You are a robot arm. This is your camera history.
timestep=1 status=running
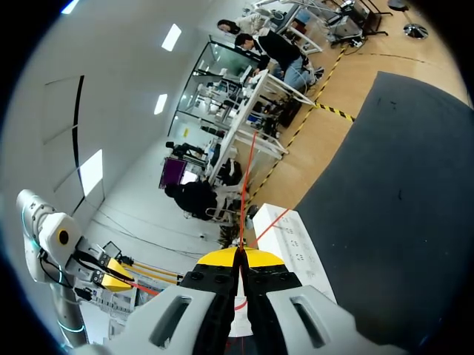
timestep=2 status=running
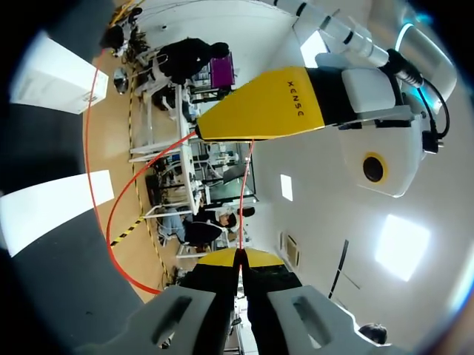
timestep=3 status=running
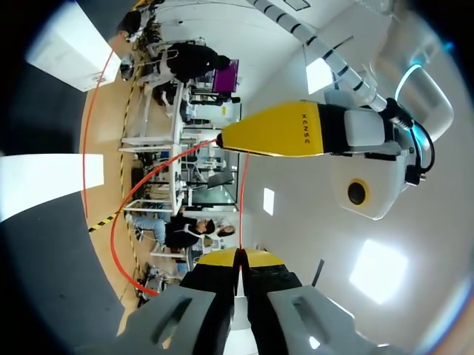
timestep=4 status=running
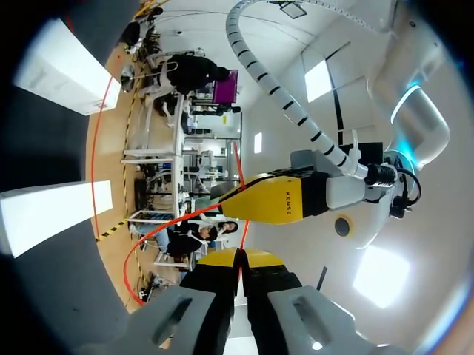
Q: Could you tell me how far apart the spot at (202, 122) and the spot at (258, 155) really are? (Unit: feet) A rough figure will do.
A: approx. 9 feet
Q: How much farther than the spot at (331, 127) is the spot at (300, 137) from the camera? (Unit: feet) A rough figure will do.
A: approx. 3 feet
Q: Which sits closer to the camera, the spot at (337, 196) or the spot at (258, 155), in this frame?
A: the spot at (337, 196)
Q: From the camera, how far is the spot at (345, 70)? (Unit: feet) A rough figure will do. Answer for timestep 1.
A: approx. 4 feet
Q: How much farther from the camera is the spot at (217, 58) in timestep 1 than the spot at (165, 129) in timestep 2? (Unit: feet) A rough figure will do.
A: 4 feet
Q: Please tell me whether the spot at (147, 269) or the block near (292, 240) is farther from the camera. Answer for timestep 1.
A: the spot at (147, 269)
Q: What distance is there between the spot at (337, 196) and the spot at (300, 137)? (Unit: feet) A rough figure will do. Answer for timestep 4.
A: approx. 9 feet
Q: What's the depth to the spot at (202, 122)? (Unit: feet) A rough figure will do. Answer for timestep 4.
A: approx. 18 feet
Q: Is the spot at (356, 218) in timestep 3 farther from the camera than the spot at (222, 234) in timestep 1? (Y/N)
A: N
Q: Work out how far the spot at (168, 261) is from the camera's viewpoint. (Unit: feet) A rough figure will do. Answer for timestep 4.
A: approx. 10 feet
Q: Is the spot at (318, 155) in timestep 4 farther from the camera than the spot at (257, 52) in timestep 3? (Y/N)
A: N
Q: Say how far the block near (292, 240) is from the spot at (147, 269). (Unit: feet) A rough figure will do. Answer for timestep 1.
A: approx. 8 feet
